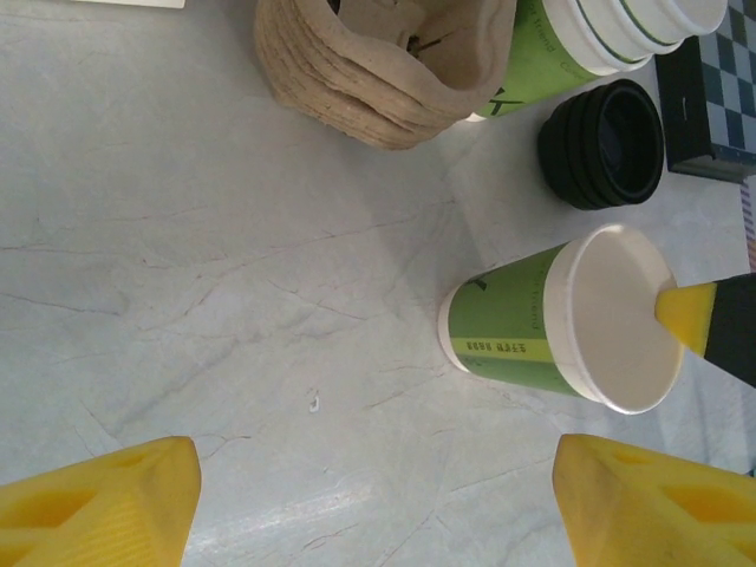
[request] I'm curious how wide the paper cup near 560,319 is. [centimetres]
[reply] roughly 10.2 cm
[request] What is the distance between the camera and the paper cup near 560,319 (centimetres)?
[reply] roughly 19.9 cm
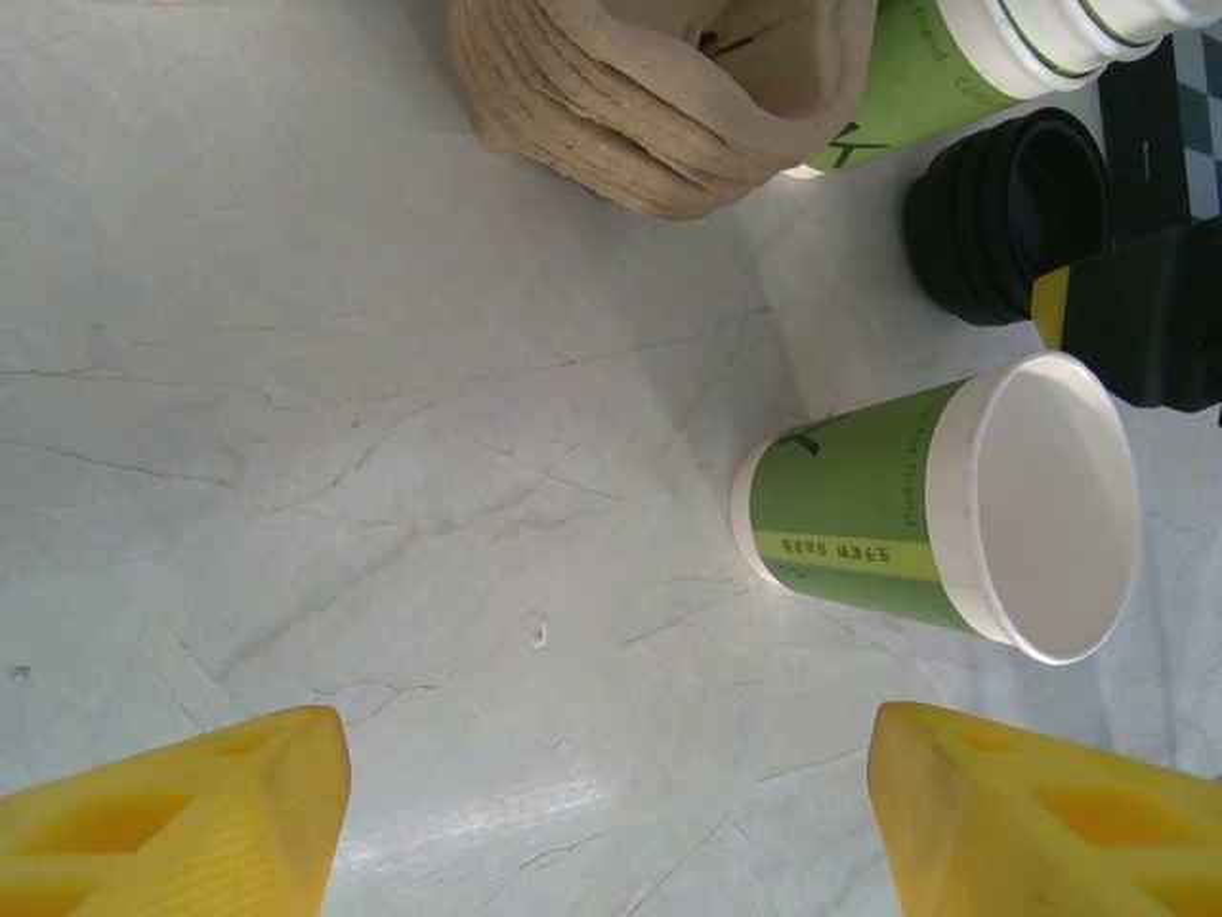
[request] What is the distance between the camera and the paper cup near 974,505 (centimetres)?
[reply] roughly 19.0 cm
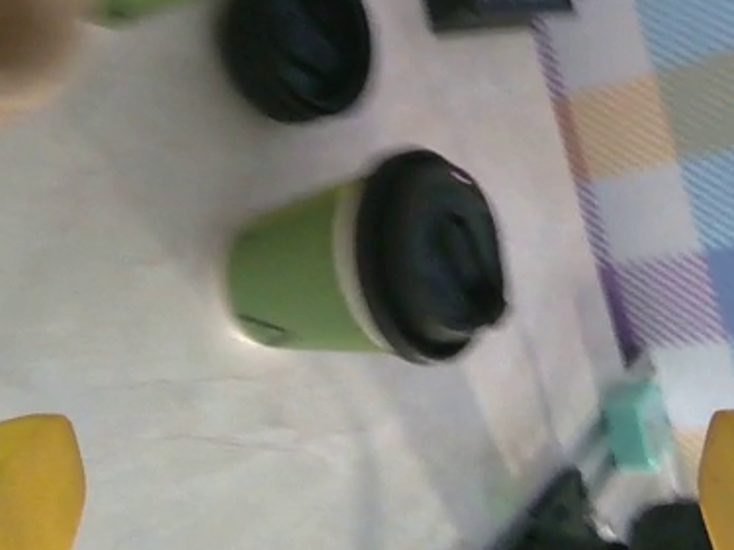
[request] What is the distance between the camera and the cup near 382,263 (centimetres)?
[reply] roughly 28.9 cm
